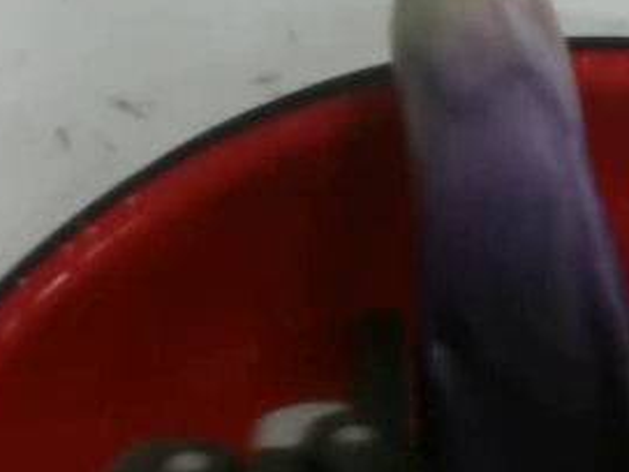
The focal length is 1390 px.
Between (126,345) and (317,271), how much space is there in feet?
0.105

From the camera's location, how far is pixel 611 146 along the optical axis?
0.698 feet

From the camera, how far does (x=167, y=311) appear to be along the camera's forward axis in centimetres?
22.0

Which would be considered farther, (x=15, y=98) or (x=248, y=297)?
(x=15, y=98)

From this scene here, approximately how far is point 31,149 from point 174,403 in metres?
0.062

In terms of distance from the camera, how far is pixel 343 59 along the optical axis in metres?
0.255

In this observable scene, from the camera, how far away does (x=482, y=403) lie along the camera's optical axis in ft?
0.588

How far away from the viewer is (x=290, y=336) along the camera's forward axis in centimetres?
22.8

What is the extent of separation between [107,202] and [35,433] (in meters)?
0.036

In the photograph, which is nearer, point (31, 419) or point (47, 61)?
point (31, 419)

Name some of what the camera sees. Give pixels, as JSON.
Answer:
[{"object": "eggplant", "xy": [512, 216]}]

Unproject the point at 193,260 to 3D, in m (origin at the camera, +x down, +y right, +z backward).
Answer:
(0.004, -0.019, -0.217)

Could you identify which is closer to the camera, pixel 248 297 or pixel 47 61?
pixel 248 297

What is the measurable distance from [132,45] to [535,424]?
0.120 metres

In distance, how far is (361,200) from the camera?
0.716 ft

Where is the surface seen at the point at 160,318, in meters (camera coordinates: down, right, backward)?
(0.013, -0.024, -0.220)

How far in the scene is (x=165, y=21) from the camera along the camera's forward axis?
0.860 feet

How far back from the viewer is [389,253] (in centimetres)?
22.4
